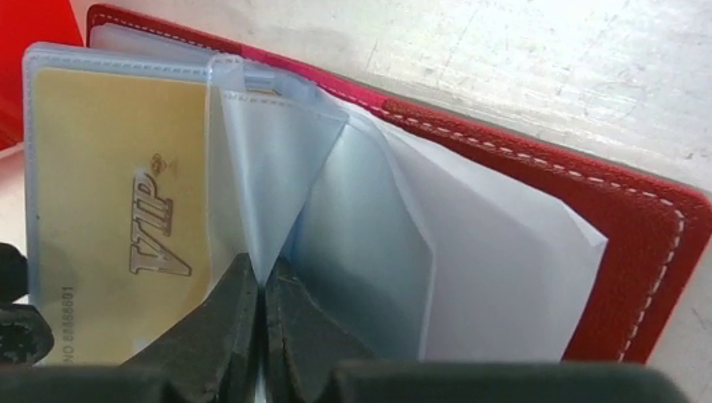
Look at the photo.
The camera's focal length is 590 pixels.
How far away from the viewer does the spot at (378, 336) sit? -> I'd estimate 129 millimetres.
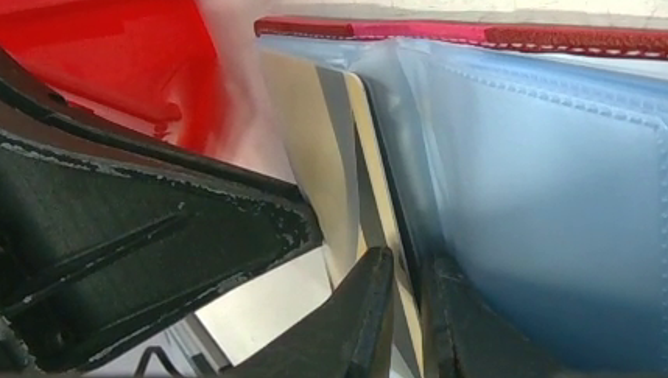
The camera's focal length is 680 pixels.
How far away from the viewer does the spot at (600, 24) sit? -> I'd estimate 90 millimetres.
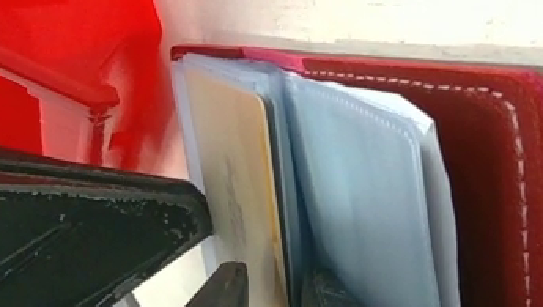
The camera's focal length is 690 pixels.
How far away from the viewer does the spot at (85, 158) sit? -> I'd estimate 254 millimetres.
